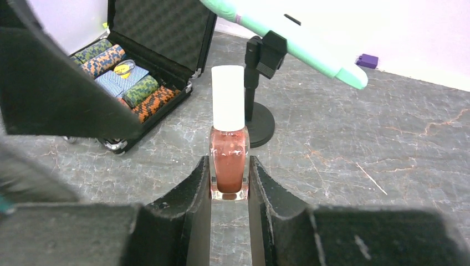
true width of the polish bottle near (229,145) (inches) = 0.7
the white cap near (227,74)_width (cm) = 1.5
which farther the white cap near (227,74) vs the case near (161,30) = case
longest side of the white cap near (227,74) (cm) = 3.2
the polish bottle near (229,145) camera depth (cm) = 11.6
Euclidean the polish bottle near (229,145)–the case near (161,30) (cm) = 50.1
